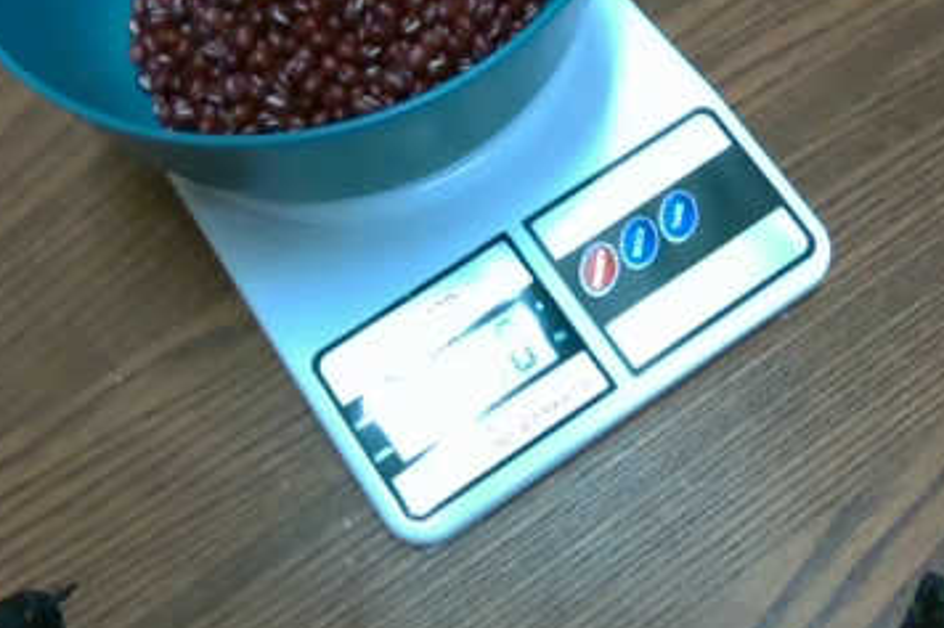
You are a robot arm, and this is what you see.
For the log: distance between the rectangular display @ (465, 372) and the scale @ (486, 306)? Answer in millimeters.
It's about 20 mm.
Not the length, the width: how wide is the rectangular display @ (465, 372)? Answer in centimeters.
Somewhere near 6.7 cm.
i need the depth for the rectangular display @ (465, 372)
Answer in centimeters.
The camera is 24.4 cm from the rectangular display @ (465, 372).
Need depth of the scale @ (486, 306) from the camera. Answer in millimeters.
248 mm or so.
